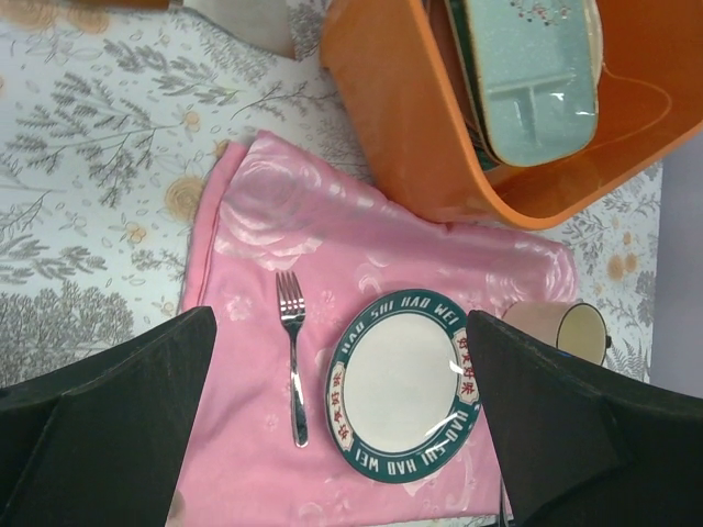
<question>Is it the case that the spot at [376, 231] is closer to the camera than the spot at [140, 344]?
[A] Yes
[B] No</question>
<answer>B</answer>
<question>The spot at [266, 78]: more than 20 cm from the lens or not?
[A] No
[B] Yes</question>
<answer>B</answer>
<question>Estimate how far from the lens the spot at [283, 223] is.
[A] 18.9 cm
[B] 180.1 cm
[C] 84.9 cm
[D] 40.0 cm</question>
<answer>D</answer>
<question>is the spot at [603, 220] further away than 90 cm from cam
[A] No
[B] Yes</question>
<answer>A</answer>
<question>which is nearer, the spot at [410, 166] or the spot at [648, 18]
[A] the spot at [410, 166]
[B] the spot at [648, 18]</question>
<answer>A</answer>
